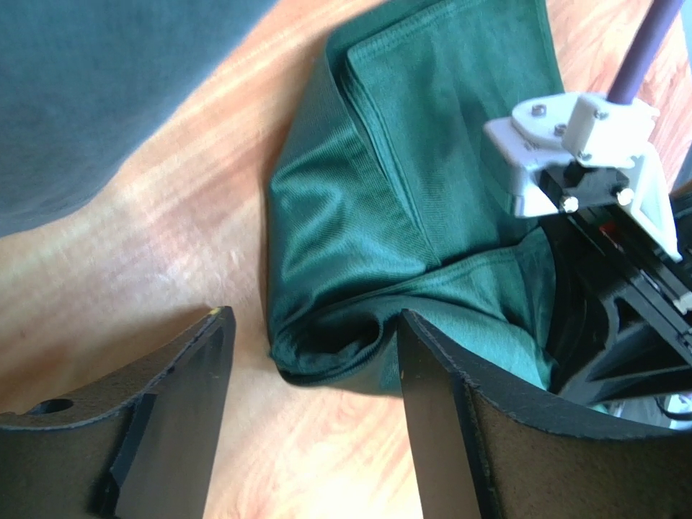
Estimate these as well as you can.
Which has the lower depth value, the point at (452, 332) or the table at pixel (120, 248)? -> table at pixel (120, 248)
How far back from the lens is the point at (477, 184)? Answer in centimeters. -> 24.3
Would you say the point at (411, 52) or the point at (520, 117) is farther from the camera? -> point at (411, 52)
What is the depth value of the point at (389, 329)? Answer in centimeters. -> 17.7
